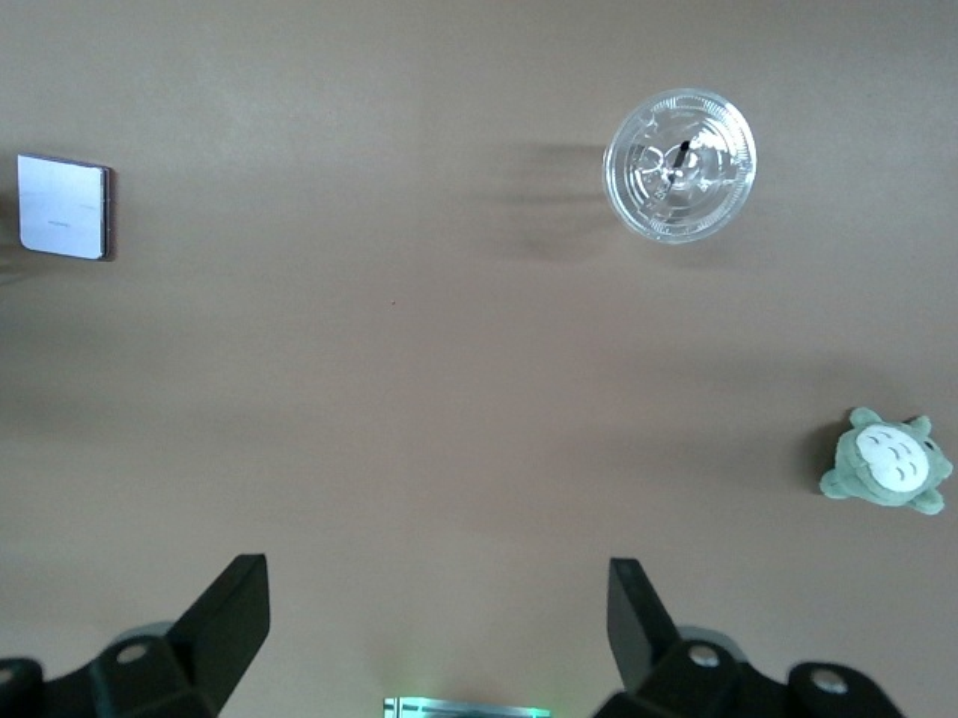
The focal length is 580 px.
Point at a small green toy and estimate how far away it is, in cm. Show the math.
Pixel: (889, 464)
Edges: (881, 504), (895, 423)
Size in the image = sqrt((895 - 881)^2 + (504 - 423)^2) = 82 px
Actual size: about 7.5 cm
Distance from the camera = focal length * actual size / size in the image = 580 * 7.5 / 82 = 53.0 cm
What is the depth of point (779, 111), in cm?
50.1
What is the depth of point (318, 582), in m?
0.638
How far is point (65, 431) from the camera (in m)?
0.603
